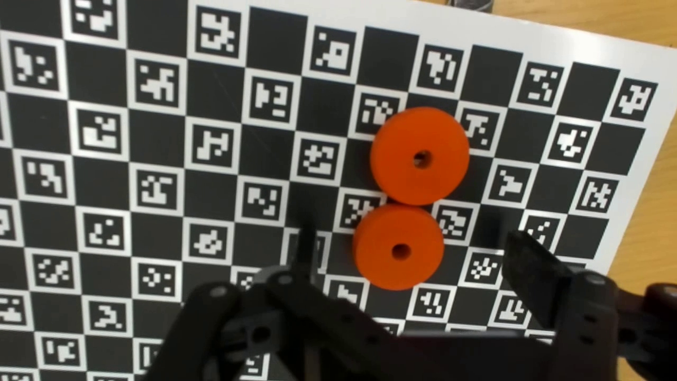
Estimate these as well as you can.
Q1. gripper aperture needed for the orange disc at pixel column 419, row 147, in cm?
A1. The width across the orange disc at pixel column 419, row 147 works out to 3.7 centimetres.

